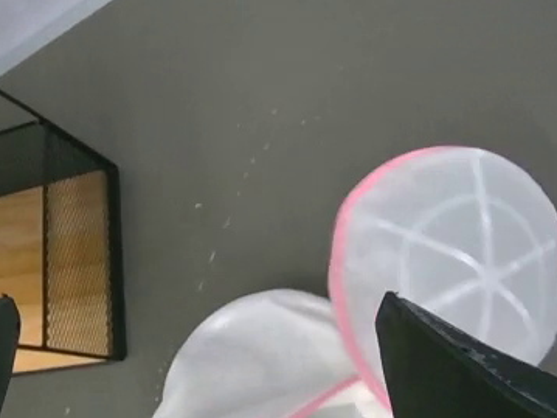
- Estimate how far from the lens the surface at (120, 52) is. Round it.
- 53 cm
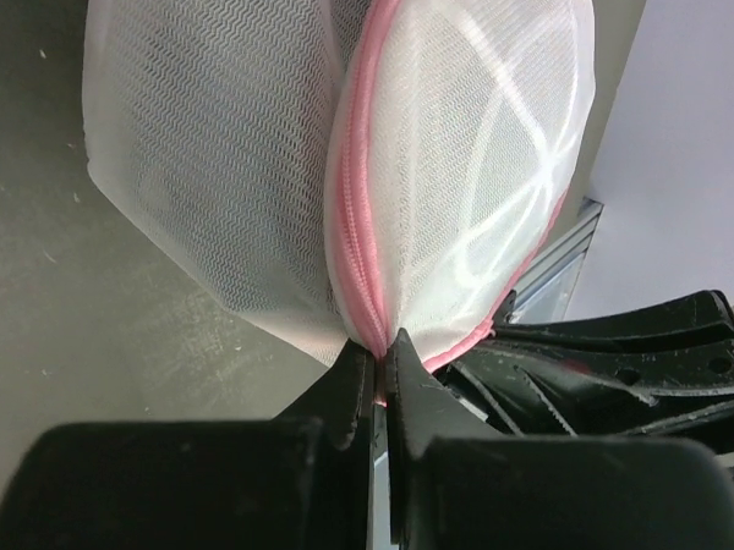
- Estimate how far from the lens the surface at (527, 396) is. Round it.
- 23 cm
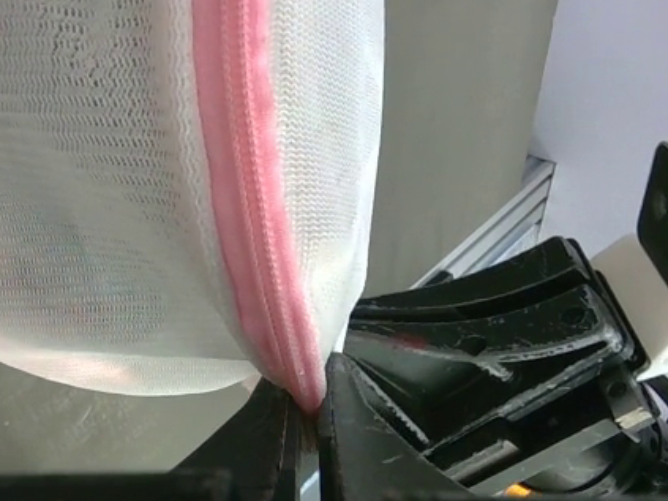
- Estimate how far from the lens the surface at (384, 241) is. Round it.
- 46 cm
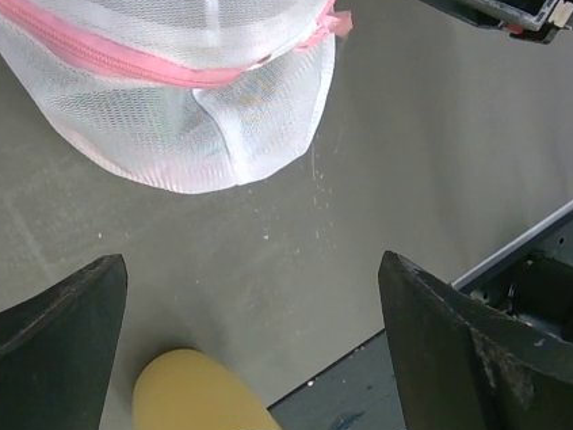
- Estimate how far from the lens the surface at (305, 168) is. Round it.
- 36 cm
